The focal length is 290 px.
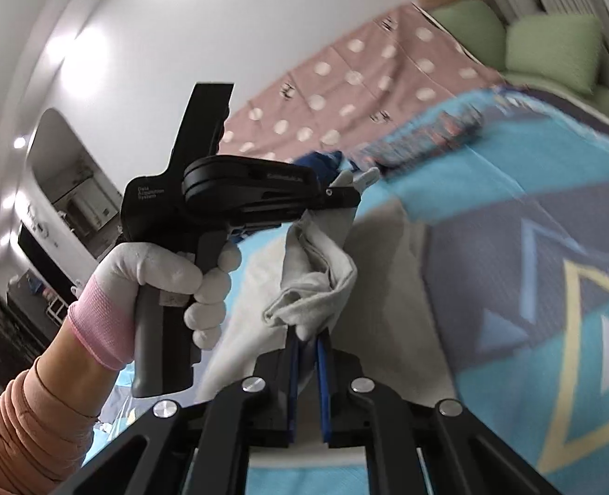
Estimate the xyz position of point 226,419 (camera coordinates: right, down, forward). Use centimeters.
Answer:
(-2.0, 4.5, 6.3)

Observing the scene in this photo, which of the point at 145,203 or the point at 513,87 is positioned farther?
the point at 513,87

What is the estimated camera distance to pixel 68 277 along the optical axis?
282.4cm

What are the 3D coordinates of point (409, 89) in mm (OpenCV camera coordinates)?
(403, -614, 929)

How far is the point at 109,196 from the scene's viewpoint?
138.77 inches

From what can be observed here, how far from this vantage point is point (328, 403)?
7.5cm

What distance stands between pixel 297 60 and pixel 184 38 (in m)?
0.719

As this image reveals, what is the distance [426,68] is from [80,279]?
3.973 metres

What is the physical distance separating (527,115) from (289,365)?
623 millimetres

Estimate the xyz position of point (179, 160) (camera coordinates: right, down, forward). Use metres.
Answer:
(-0.068, -0.048, 0.141)

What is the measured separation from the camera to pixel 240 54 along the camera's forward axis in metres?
1.258

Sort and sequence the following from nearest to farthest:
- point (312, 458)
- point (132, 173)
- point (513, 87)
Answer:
point (312, 458) < point (513, 87) < point (132, 173)

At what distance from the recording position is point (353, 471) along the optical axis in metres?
0.131

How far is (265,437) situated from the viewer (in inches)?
2.60

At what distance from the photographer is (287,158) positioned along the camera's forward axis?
1102 millimetres

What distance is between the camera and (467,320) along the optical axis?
0.555 feet

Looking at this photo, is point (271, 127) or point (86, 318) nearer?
point (86, 318)

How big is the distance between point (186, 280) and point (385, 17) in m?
1.474

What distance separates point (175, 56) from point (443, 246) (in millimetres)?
1798

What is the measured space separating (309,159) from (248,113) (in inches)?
38.19

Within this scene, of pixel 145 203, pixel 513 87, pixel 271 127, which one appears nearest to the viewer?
pixel 145 203

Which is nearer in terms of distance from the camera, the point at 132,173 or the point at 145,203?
the point at 145,203

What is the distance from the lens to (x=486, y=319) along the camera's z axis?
15.9 centimetres
